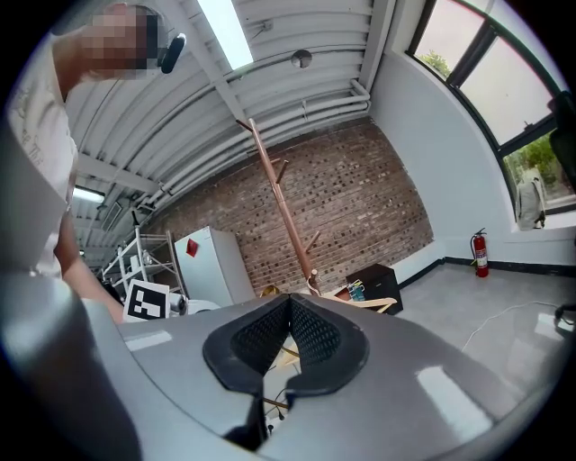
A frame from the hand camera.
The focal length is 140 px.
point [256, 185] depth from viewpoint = 71.0 inches.
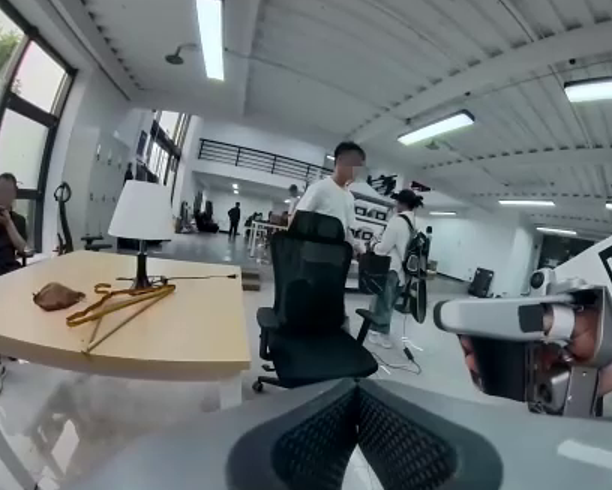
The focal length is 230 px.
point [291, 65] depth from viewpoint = 93.2 inches.
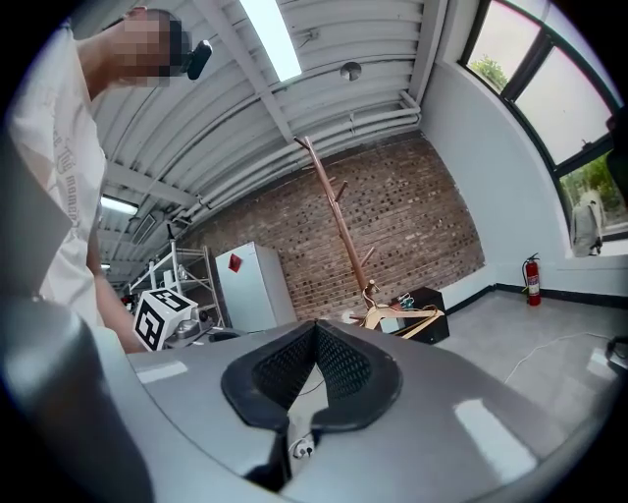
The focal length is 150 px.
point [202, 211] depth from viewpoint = 77.2 inches.
